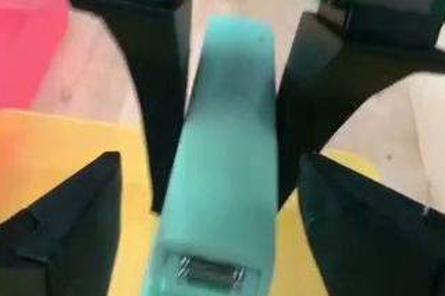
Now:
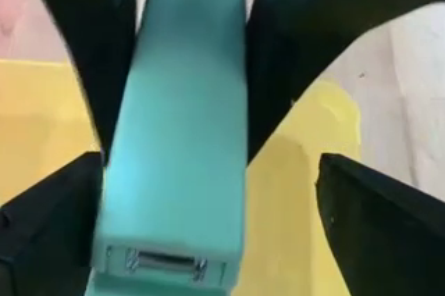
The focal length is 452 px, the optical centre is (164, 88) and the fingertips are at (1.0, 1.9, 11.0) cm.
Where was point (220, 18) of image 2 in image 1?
[255, 90]
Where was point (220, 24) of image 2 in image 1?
[255, 94]
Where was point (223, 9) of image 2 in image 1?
[257, 83]
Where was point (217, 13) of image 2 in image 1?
[253, 86]
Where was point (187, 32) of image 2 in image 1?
[229, 99]
